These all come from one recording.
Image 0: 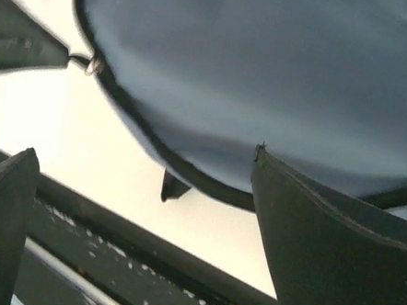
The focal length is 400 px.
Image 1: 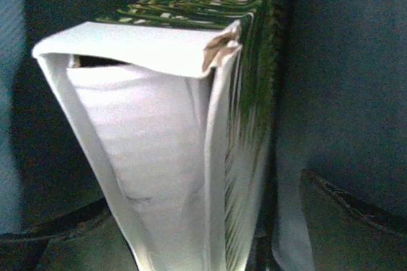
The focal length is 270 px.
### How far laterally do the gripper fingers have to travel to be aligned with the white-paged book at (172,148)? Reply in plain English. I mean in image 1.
Probably 14 mm left.

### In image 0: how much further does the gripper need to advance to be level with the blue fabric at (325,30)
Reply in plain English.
123 mm forward.

